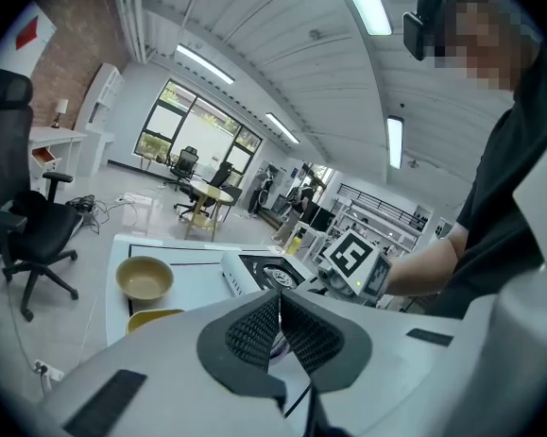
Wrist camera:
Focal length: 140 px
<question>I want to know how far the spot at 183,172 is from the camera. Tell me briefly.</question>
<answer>3.51 meters, roughly.</answer>
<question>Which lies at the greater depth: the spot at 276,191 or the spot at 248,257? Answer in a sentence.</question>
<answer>The spot at 276,191 is the more distant one.</answer>
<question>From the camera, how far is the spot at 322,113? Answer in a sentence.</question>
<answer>Its depth is about 2.49 meters.</answer>
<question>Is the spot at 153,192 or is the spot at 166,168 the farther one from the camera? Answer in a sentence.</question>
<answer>I'd go with the spot at 166,168.</answer>
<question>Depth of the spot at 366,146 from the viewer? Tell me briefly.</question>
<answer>Depth: 2.72 meters.</answer>
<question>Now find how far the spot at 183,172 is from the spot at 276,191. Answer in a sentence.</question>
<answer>They're about 3.39 meters apart.</answer>
